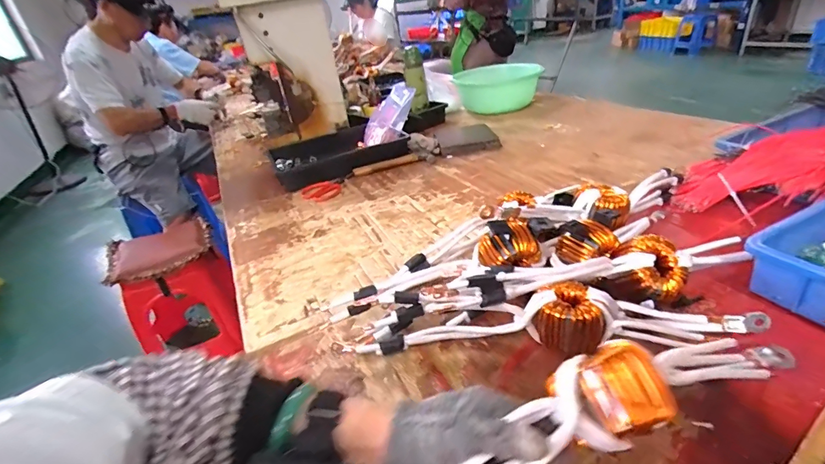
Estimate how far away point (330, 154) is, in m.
1.12
